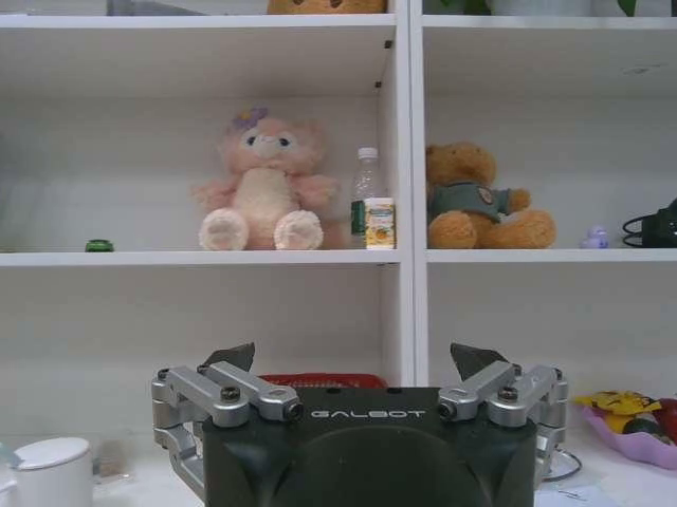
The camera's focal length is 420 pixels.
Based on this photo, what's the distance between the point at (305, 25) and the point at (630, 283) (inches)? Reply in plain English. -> From the point at (305, 25) to the point at (630, 283) it is 30.9 in.
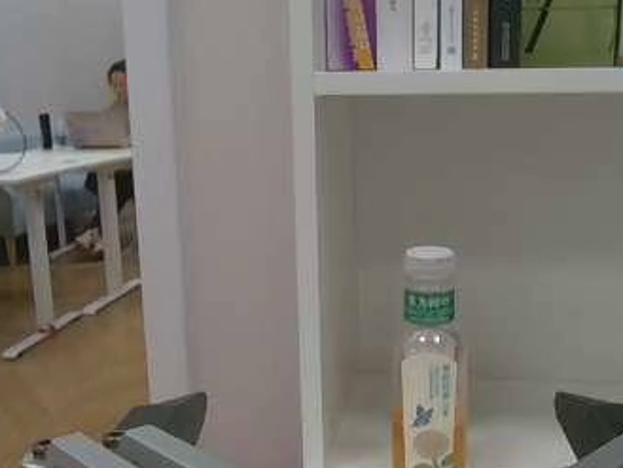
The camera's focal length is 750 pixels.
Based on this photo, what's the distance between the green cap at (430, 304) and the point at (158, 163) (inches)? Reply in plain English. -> From the green cap at (430, 304) to the point at (158, 163) it is 16.5 in.
